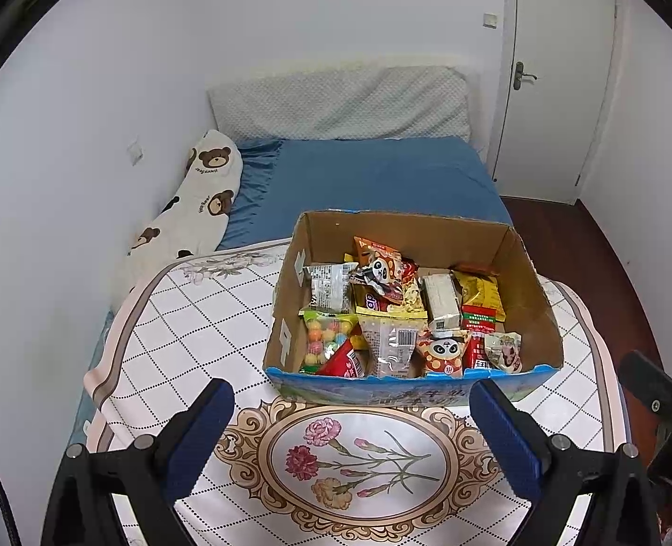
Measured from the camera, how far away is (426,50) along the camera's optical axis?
45.63 inches

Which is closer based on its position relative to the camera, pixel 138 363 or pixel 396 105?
pixel 138 363

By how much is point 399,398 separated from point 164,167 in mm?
1368

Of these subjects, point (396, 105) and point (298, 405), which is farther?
point (396, 105)

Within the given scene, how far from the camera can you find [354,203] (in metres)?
1.14

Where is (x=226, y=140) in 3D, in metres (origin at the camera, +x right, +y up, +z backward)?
(-0.587, 0.716, -1.365)

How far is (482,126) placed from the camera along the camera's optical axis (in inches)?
56.91

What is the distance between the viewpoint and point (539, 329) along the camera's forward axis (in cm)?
31.0

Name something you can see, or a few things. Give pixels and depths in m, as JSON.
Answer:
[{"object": "yellow bag", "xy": [482, 287], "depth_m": 0.391}, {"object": "bear-print pillow", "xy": [193, 198], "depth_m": 1.164}, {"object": "white diamond-pattern cloth", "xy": [198, 315], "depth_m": 0.417}, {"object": "blue bed", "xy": [372, 174], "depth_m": 1.258}, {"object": "flower medallion", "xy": [358, 464], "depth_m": 0.297}, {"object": "open cardboard box", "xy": [532, 278], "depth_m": 0.339}]

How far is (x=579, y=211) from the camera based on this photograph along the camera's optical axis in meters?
1.67

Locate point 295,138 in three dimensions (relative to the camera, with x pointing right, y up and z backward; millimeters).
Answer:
(-237, 786, -1553)

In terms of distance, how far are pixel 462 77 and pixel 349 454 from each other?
5.640ft

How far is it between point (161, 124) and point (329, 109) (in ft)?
2.93

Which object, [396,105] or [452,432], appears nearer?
[452,432]

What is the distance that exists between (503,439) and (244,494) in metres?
0.35

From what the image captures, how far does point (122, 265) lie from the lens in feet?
2.91

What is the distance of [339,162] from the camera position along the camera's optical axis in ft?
4.43

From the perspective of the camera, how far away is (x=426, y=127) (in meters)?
1.45
